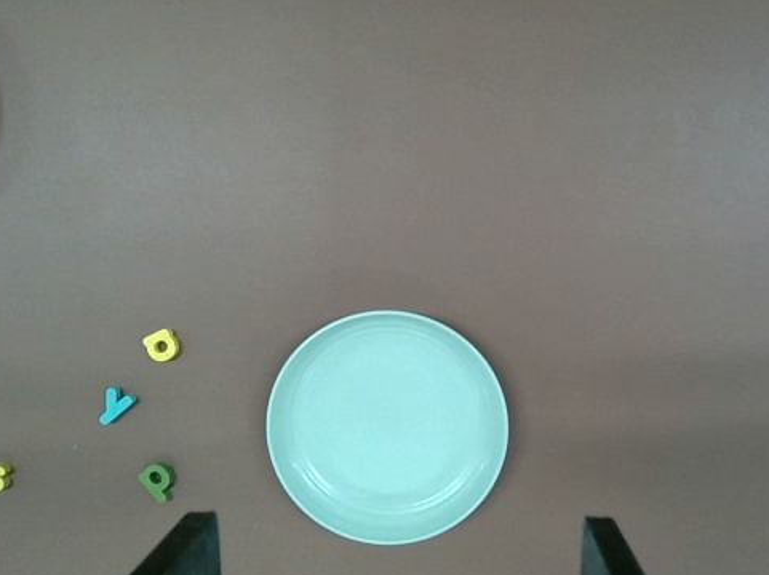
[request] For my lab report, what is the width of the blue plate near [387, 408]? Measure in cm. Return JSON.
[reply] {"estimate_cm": 19.7}
